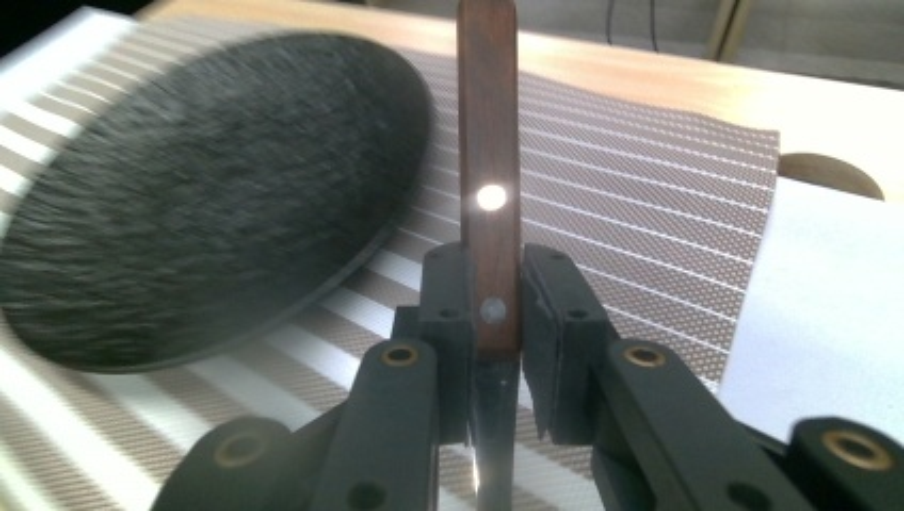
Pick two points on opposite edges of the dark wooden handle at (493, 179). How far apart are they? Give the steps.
Actual span ≈ 1.1 cm
Endpoints: (462, 180), (519, 179)
Span in pixels = √((519 - 462)² + (180 - 179)²) = 57 px
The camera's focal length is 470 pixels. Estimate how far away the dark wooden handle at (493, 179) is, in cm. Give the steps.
Distance from the camera = focal length × actual span / span in pixels = 470 × 1.1 / 57 = 9.1 cm
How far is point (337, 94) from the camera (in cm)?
24.4
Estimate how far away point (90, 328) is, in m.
0.18
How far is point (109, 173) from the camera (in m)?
0.24
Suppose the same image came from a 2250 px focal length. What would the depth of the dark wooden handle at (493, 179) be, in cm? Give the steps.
Distance from the camera = focal length × actual span / span in pixels = 2250 × 1.1 / 57 = 43.4 cm
